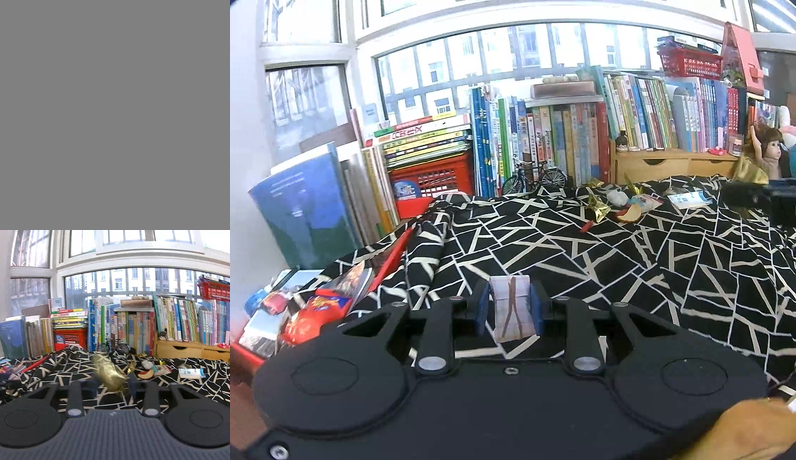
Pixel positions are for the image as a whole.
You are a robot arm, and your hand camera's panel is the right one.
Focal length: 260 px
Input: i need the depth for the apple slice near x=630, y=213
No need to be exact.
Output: Approximately 53cm.
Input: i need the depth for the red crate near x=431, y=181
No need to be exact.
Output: Approximately 65cm.
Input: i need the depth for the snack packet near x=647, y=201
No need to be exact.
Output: Approximately 55cm.
